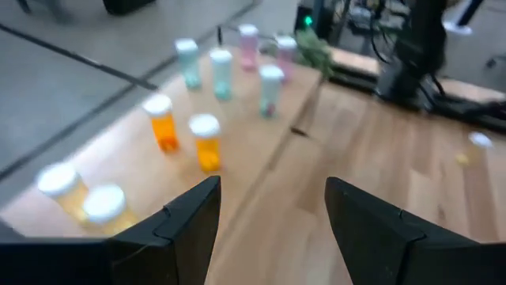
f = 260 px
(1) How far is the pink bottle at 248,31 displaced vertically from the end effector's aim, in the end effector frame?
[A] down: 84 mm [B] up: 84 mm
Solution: B
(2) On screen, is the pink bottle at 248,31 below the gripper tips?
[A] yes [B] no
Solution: B
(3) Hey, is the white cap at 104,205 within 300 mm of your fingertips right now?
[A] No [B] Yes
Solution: B
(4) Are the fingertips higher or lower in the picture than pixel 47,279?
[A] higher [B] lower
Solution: A
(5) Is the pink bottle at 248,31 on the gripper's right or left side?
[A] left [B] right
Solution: A
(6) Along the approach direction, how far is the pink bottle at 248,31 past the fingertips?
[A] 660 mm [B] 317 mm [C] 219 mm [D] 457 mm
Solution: B
